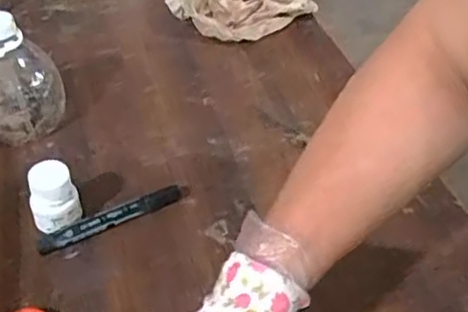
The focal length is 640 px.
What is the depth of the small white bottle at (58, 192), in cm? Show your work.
Opposite edges: (42, 161), (63, 228)
Physical size parallel to the image plane ≈ 6.0 cm
Size in the image = √((63 − 42)² + (228 − 161)²) = 70 px
Distance from the camera = focal length × physical size ÷ size in the image = 640 × 6.0 ÷ 70 = 54.9 cm
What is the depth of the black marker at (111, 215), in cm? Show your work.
Opposite edges: (38, 248), (182, 189)
Physical size parallel to the image plane ≈ 13.2 cm
Size in the image = √((182 − 38)² + (248 − 189)²) = 156 px
Distance from the camera = focal length × physical size ÷ size in the image = 640 × 13.2 ÷ 156 = 54.2 cm
